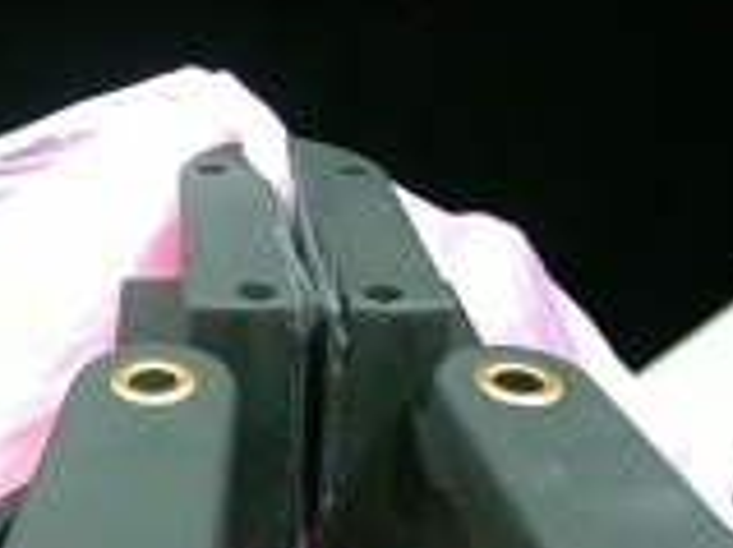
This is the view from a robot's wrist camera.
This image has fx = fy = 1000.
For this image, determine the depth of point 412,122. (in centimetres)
112.2
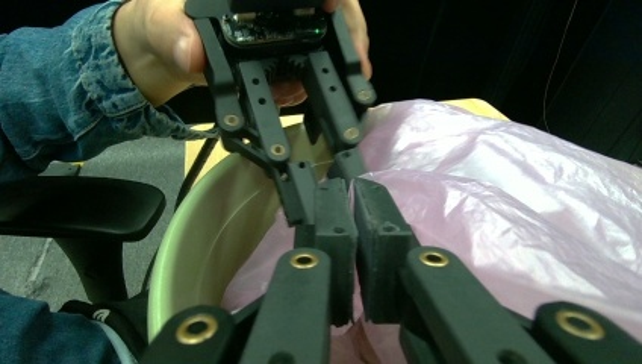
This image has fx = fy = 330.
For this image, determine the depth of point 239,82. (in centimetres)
15.1
